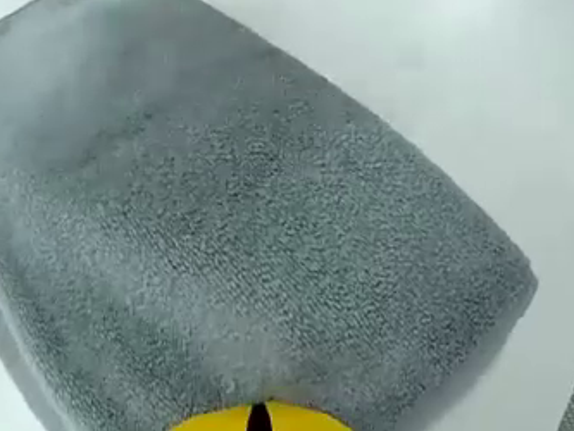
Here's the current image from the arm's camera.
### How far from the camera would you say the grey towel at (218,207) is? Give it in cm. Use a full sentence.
The distance between the lens and the grey towel at (218,207) is 13.5 cm.

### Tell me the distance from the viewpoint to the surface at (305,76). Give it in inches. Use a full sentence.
In this image, the depth of the surface at (305,76) is roughly 6.7 in.

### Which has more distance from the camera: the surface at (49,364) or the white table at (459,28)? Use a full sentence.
Between the white table at (459,28) and the surface at (49,364), the object deeper in the scene is the white table at (459,28).

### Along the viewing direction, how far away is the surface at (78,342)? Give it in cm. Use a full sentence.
Seen from the camera, the surface at (78,342) lies at a depth of 10.8 cm.

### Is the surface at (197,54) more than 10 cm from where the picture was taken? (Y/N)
Y

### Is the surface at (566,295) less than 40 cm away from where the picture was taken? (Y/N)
Y

